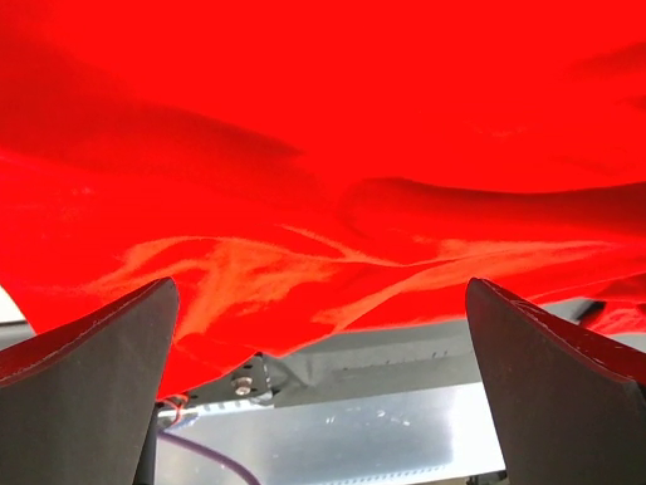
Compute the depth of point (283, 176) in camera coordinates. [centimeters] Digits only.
18
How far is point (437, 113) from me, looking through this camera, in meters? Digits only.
0.17
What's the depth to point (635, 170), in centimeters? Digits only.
20
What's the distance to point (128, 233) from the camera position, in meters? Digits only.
0.19
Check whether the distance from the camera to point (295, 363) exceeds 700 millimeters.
no
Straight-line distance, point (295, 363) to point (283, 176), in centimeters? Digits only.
18
